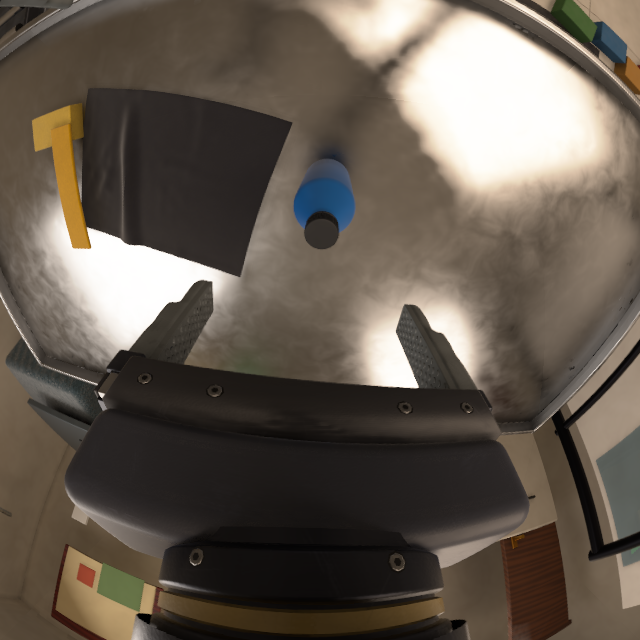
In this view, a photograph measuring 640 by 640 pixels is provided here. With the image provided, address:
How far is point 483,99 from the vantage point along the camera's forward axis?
0.955ft

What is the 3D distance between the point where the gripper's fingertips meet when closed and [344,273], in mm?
364

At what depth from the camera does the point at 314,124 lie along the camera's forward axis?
348 mm

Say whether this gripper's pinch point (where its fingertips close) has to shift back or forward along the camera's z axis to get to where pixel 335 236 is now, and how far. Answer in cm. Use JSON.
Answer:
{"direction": "forward", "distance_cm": 7.5}

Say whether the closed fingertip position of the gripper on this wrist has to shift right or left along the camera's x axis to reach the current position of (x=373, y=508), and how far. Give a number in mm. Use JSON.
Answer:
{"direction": "right", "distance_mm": 17}

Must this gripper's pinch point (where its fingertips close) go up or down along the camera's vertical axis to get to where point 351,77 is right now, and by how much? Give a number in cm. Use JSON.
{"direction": "up", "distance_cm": 33.0}

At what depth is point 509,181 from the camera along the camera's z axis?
0.37 meters

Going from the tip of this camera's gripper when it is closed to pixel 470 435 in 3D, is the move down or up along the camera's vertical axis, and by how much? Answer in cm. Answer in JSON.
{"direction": "down", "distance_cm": 3.9}

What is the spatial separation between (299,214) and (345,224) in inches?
1.94

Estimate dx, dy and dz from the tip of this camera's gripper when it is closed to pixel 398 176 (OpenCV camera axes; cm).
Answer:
(12.8, -21.4, 23.0)

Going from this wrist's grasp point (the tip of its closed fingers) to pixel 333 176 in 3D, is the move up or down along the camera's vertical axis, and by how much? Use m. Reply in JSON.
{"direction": "up", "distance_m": 0.147}

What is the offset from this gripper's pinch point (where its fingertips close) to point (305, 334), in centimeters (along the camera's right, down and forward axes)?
(-2.4, 3.9, 45.6)

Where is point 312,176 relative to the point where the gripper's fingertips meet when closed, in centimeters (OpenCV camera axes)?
(-0.1, -15.1, 12.6)

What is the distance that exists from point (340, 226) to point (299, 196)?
0.05m

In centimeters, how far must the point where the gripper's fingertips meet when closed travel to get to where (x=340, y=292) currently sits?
38.5

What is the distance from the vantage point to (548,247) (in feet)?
1.43

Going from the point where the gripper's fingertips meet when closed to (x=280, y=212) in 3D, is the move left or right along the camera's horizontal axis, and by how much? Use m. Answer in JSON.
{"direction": "left", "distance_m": 0.058}

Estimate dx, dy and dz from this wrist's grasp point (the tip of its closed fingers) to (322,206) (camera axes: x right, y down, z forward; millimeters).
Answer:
(9, -99, 92)

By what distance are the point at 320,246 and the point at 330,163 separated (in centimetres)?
17.8

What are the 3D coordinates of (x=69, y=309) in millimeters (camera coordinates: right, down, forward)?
(-726, -30, 608)
